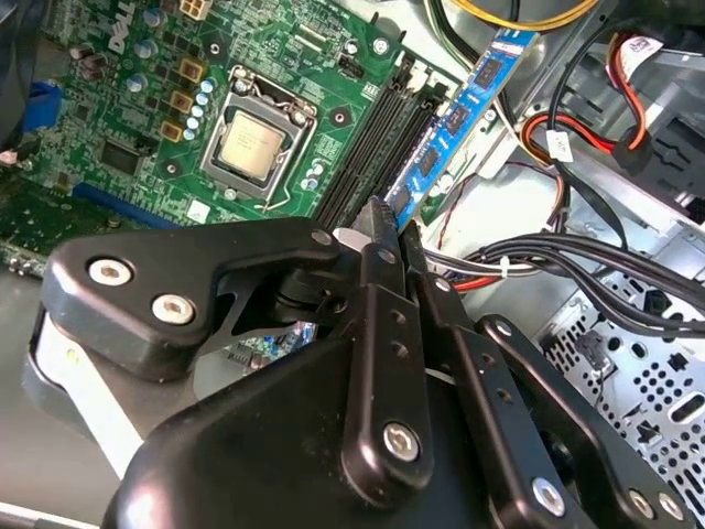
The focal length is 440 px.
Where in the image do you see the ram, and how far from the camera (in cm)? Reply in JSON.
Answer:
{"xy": [457, 116], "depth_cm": 15.8}

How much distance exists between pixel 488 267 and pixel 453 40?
0.12 m

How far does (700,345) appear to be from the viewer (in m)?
0.24

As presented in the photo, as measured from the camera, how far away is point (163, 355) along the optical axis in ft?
0.23

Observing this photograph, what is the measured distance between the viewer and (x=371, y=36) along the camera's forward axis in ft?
0.74

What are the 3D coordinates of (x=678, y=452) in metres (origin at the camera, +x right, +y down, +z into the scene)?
(0.175, 0.102, 0.231)

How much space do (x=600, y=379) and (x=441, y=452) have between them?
0.26 metres

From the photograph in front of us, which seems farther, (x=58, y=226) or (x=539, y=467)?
(x=58, y=226)

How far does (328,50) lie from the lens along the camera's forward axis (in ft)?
0.75

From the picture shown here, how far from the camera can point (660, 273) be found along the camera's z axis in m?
0.19

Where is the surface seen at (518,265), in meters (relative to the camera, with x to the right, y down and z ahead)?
(0.090, 0.002, 0.236)

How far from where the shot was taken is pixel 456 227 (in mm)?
294

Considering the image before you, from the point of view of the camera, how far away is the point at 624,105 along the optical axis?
0.25 meters

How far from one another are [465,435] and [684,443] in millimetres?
223

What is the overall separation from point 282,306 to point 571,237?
17.2 cm

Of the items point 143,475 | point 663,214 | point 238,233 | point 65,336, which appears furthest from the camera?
point 663,214

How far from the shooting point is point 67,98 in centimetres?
23.8

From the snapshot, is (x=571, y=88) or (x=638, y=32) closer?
(x=638, y=32)
